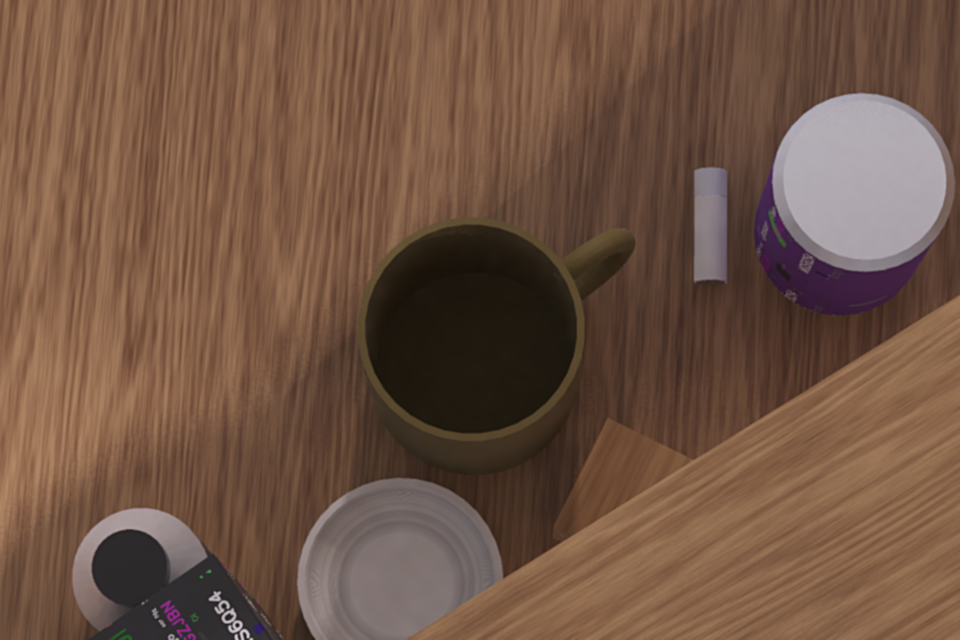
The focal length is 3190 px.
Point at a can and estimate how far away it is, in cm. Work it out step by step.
Pixel: (853, 203)
Edge pixels: (772, 168), (933, 241)
Apparent size = √((933 - 772)² + (241 - 168)²) = 177 px
Real size ≈ 7.1 cm
Distance = focal length × real size / apparent size = 3190 × 7.1 / 177 = 128.0 cm
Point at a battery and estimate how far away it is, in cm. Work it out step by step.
Pixel: (710, 226)
Edge pixels: (710, 167), (710, 285)
Apparent size = 285 - 167 = 118 px
Real size ≈ 5.2 cm
Distance = focal length × real size / apparent size = 3190 × 5.2 / 118 = 140.6 cm
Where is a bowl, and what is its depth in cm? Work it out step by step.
Pixel: (393, 561)
Edge pixels: (303, 611), (471, 507)
Apparent size = √((471 - 303)² + (611 - 507)²) = 198 px
Real size ≈ 8.4 cm
Distance = focal length × real size / apparent size = 3190 × 8.4 / 198 = 135.3 cm
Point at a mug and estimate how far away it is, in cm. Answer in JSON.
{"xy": [479, 339], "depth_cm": 139.0}
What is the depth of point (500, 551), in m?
1.38
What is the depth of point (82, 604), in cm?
128.9
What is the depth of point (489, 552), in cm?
135.7
